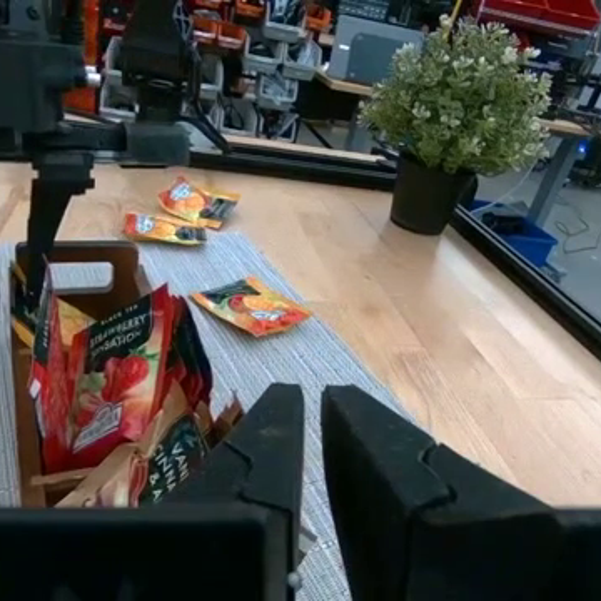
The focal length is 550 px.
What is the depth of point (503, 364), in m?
0.42
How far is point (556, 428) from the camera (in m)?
0.36
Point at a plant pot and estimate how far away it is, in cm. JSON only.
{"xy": [431, 191], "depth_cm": 58.9}
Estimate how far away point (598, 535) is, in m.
0.04
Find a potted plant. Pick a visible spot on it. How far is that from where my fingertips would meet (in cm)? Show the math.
Where the fingertips would meet: pixel (313, 397), depth ~ 10.9 cm
Potted plant: pixel (458, 102), depth ~ 51.6 cm
Forward = object depth - fingertip depth = 51.6 - 10.9 = 40.7 cm
Right of the fingertips ~ 17.8 cm
Down from the fingertips ~ -21.1 cm
Distance = sqrt(forward**2 + right**2 + down**2) = sqrt(40.7**2 + 17.8**2 + (-21.1)**2) = 49.2 cm
